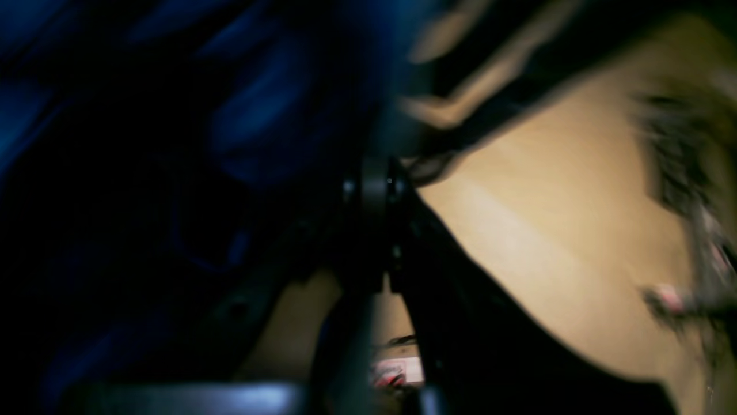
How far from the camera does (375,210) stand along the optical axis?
10.2 centimetres

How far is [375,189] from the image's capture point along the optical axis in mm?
101
